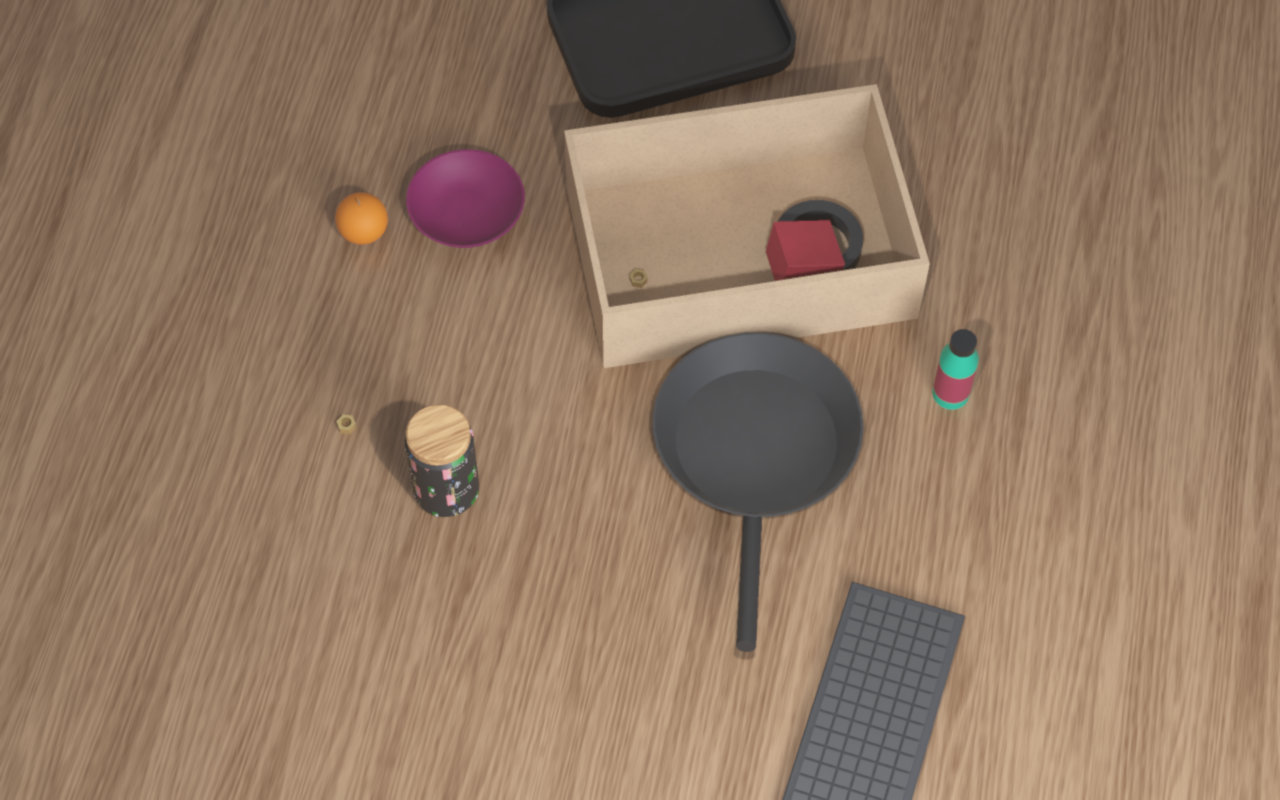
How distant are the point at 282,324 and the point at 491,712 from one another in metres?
0.557

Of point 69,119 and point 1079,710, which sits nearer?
point 1079,710

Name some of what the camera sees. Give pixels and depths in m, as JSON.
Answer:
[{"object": "nut", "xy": [639, 274], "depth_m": 2.741}, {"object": "block", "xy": [803, 249], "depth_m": 2.665}]

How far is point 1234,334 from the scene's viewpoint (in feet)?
8.895

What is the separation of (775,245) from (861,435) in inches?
10.16

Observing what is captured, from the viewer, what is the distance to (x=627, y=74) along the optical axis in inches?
113.91

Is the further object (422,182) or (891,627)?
(422,182)

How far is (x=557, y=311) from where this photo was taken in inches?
107.21

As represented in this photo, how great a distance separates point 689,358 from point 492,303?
0.258m

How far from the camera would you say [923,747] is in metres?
2.440

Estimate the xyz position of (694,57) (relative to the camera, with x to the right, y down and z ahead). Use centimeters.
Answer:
(6.9, -43.6, 290.7)

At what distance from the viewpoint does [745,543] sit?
2.518 meters

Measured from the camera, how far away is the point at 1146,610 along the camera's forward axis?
2.535 metres

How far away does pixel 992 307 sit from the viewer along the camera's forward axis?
2.728 meters

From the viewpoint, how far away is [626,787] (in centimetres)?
243.1

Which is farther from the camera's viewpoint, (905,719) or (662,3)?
(662,3)

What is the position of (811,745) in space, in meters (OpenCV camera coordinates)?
(0.183, 0.369, 2.437)

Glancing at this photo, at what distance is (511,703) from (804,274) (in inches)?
23.87
